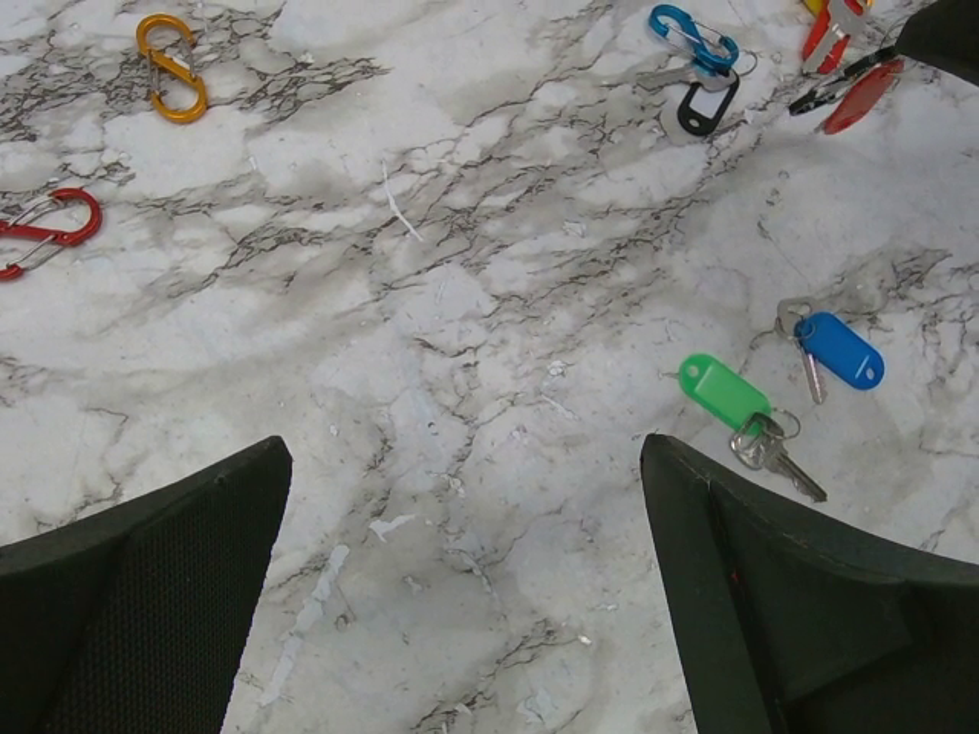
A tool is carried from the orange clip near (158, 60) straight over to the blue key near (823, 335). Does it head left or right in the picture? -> right
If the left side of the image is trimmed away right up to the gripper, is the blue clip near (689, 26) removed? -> no
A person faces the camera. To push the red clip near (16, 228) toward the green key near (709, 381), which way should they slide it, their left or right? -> left
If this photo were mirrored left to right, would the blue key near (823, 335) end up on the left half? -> yes
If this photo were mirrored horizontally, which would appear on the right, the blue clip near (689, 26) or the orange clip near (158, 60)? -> the orange clip
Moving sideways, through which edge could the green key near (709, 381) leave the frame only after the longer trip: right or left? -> left
